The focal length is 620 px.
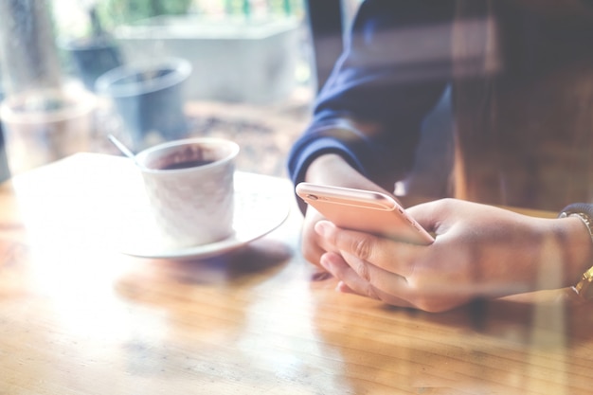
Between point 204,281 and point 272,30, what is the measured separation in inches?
71.7

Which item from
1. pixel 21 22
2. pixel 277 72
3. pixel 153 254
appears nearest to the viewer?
pixel 153 254

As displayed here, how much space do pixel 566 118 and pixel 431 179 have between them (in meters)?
0.19

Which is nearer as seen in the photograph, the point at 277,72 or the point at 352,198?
the point at 352,198

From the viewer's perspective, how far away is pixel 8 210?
73 centimetres

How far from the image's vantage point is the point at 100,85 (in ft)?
7.57

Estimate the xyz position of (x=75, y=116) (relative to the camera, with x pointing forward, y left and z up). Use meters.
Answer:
(1.69, 0.60, 0.22)

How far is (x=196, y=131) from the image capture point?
6.41 feet

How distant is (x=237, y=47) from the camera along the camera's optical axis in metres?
2.17

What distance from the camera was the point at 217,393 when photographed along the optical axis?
1.28 feet

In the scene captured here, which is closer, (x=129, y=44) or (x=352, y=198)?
(x=352, y=198)

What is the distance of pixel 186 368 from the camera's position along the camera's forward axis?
419 millimetres

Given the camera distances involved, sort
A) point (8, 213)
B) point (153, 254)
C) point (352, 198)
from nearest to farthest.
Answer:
point (352, 198), point (153, 254), point (8, 213)

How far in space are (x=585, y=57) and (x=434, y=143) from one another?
8.8 inches

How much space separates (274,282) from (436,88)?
1.36ft

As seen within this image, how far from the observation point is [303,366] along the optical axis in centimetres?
41

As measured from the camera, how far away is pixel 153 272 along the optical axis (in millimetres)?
561

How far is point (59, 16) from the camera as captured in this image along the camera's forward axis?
2.04 m

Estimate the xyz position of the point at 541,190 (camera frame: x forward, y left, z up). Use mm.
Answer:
(828, -325, 9)

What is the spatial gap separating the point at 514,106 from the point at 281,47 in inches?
59.8

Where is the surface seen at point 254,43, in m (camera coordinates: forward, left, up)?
(2.16, 0.15, 0.53)

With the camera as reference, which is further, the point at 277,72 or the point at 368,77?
the point at 277,72

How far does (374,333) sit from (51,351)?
0.77 feet
